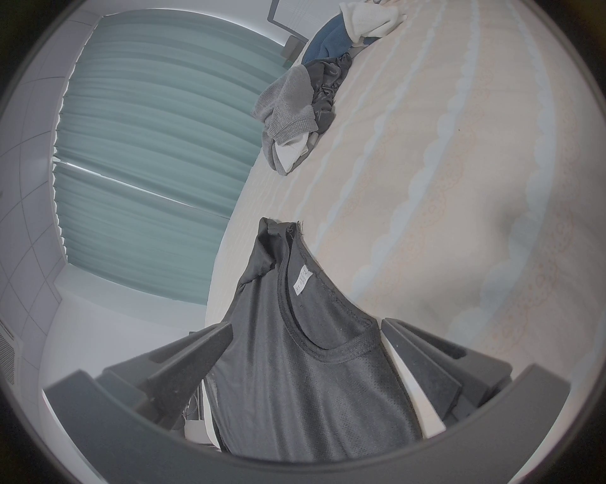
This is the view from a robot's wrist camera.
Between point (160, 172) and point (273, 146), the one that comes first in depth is point (273, 146).
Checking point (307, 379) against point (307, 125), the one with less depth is point (307, 379).
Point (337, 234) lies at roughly 16 cm from the camera.
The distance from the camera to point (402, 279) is 10 cm.
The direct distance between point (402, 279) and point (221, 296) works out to 70 cm.
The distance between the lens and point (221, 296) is 62 cm.
